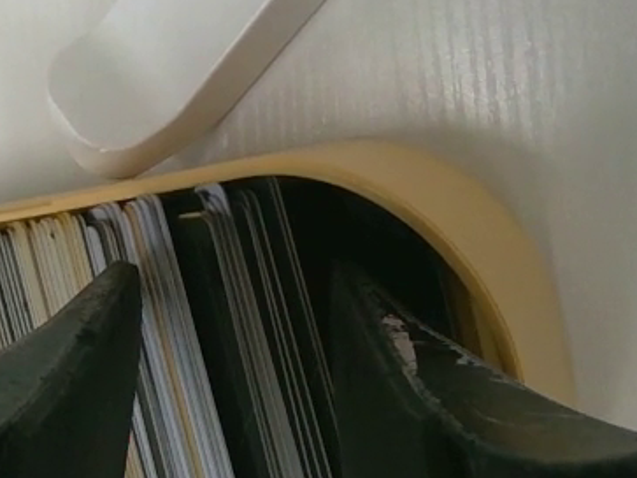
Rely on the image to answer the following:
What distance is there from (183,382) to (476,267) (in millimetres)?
63

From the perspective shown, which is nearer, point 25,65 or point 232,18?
point 232,18

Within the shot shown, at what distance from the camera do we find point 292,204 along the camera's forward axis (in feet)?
0.467

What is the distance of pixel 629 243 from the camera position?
0.140 m

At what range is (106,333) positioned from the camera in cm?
10.6

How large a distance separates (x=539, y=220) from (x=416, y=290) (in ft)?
0.089

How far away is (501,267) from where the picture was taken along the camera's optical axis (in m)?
0.128

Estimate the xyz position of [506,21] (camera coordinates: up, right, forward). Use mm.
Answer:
(40, 34, 140)

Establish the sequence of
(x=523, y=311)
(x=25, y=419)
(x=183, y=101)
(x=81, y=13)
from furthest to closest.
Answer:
(x=81, y=13)
(x=183, y=101)
(x=523, y=311)
(x=25, y=419)

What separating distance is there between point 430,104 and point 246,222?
43mm

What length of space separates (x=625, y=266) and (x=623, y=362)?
0.059 feet

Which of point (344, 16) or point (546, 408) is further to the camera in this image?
point (344, 16)

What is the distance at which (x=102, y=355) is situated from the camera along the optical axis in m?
0.101

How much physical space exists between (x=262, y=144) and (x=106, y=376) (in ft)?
0.252

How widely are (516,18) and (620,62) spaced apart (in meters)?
0.019

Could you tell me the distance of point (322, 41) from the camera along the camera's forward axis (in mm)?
157

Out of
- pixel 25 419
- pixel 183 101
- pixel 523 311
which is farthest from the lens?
pixel 183 101

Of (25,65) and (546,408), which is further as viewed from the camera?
(25,65)

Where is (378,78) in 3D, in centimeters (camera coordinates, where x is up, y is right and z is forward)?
(3.2, 1.2, 15.3)

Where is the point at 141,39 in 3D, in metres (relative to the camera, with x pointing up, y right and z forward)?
(0.041, -0.037, 0.153)

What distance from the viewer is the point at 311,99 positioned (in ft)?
0.527

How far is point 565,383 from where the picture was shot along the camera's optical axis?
0.142 metres

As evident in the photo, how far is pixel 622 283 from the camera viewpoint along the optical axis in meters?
0.142
